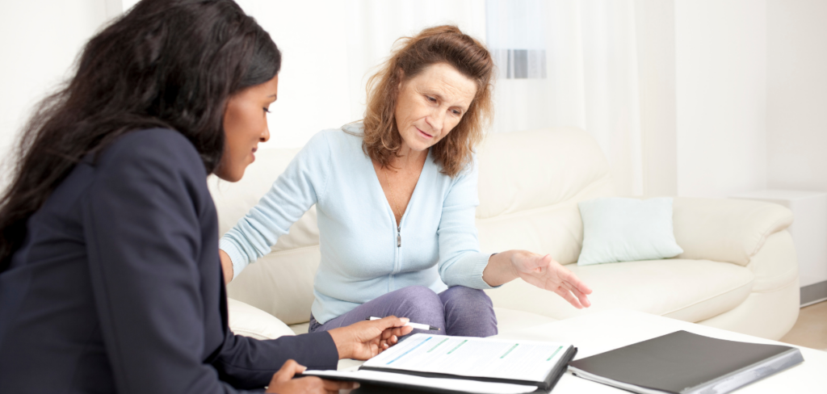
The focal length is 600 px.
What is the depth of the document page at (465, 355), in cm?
85.6
